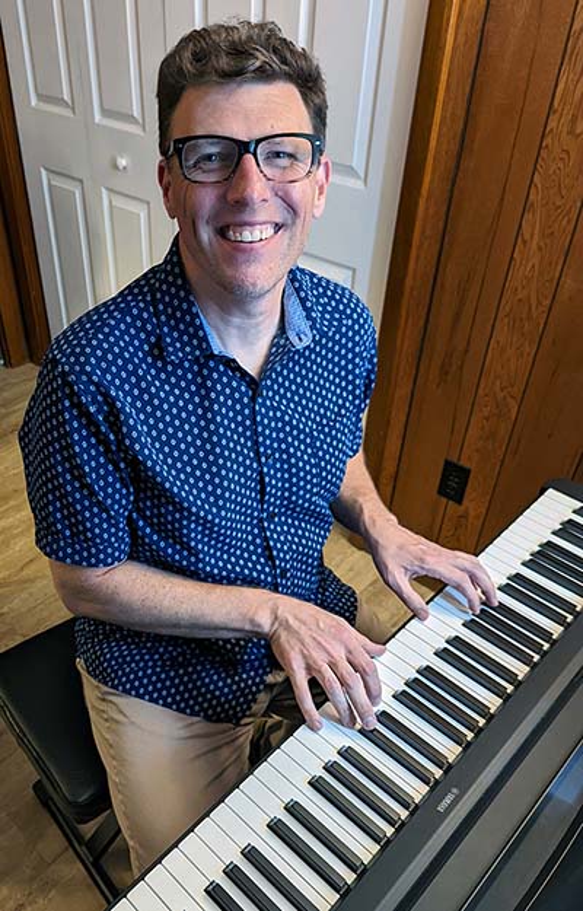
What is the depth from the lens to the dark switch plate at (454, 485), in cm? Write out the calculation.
Edges: (458, 462), (447, 501)
Real span across the view ≈ 10.6 cm
Span in the image = √((458 − 447)² + (501 − 462)²) = 41 px
Focal length ≈ 680 px
Distance = focal length × real span / span in the image = 680 × 10.6 / 41 = 175.8 cm
